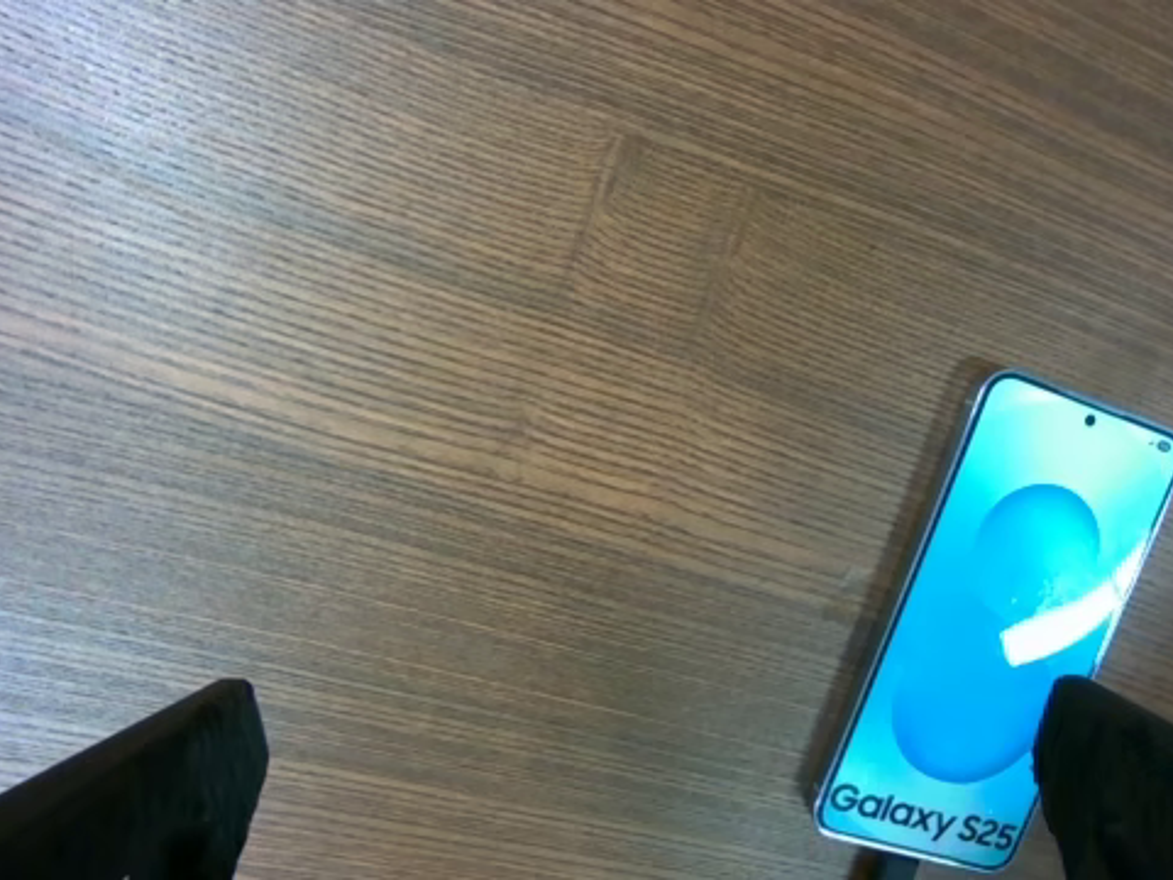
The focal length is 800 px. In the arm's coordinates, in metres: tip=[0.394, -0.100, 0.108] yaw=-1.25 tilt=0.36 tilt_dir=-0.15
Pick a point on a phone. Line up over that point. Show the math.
Phone: pixel (1061, 475)
Going straight down, the gripper lands at: (573, 504)
Offset right in the picture ≈ 0.142 m
Offset up in the picture ≈ 0.006 m
Picture right, in the arm's axes = (cos(yaw), sin(yaw)) = (cos(-1.25), sin(-1.25)) = (0.315, -0.949)
Picture up, in the arm's axes = (-sin(yaw), cos(yaw)) = (0.949, 0.315)
Move = offset right × picture right + offset up × picture up = 0.142 × (0.315, -0.949) + 0.006 × (0.949, 0.315) = (0.050, -0.133) m
Goal = tip + move = (0.394, -0.100) + (0.050, -0.133) = (0.444, -0.233) m
Distance to move = √(0.050² + (-0.133)²) = 0.142 m
Already lined up (within 0.02 m)? 0.142 ≥ 0.02, so no
